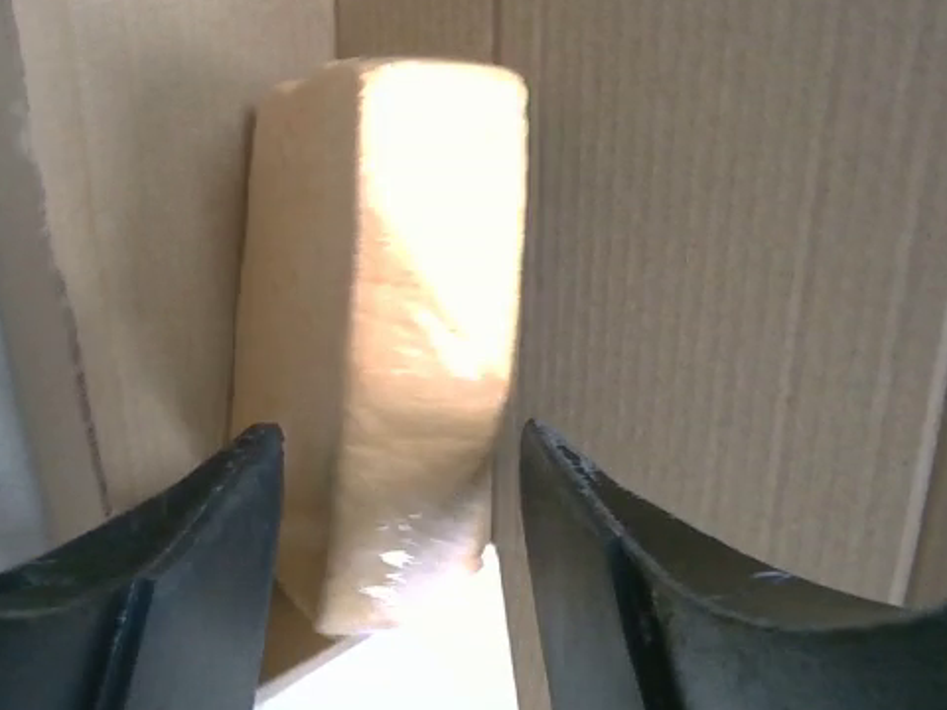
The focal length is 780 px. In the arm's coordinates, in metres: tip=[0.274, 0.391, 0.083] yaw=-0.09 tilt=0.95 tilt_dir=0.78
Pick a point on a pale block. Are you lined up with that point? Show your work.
Pale block: at (391, 354)
Spot straight below the gripper: (399, 438)
Error right in the picture ~ -0.006 m
Error up in the picture ~ 0.019 m
Picture right, in the arm's axes = (cos(yaw), sin(yaw)) = (cos(-0.09), sin(-0.09)) = (0.996, -0.090)
Picture up, in the arm's axes = (-sin(yaw), cos(yaw)) = (0.090, 0.996)
Move = error right * picture right + error up * picture up = -0.006 * (0.996, -0.090) + 0.019 * (0.090, 0.996) = (-0.004, 0.019) m
Goal = tip + move = (0.274, 0.391) + (-0.004, 0.019) = (0.270, 0.410) m
Distance to move = sqrt((-0.004)**2 + 0.019**2) = 0.019 m
Lined up (within 0.02 m)? 0.019 < 0.02, so yes
